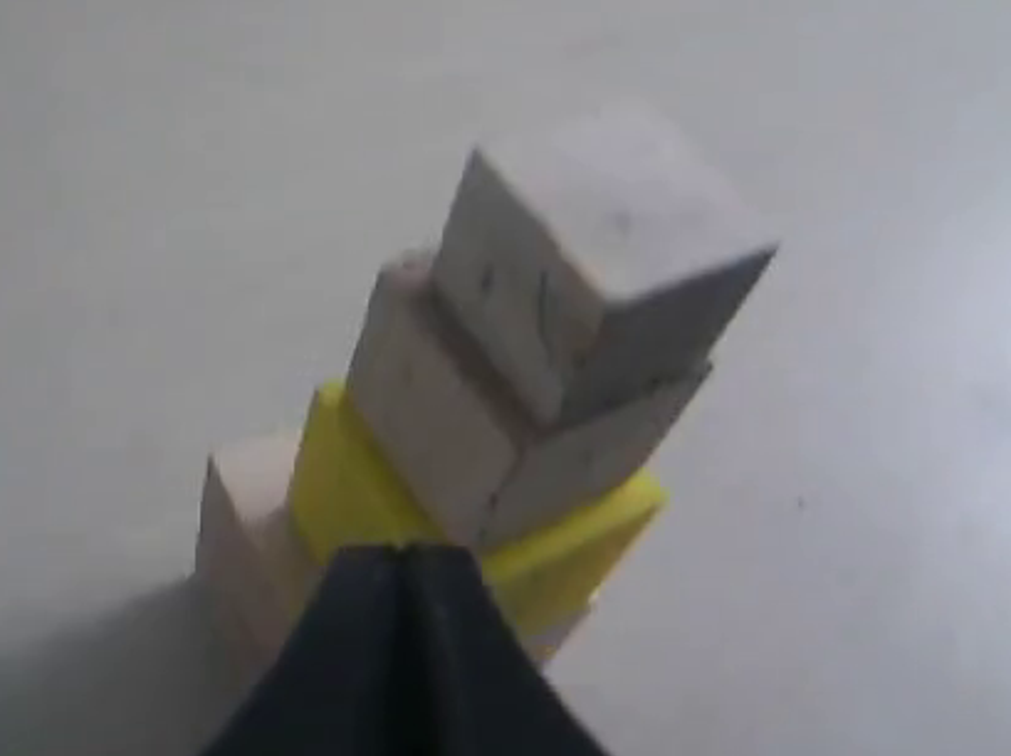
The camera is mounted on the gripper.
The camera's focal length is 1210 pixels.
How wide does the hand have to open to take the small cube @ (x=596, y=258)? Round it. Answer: about 5 centimetres
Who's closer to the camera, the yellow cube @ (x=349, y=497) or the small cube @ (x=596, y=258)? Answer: the small cube
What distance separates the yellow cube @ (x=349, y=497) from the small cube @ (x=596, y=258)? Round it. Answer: about 10 centimetres
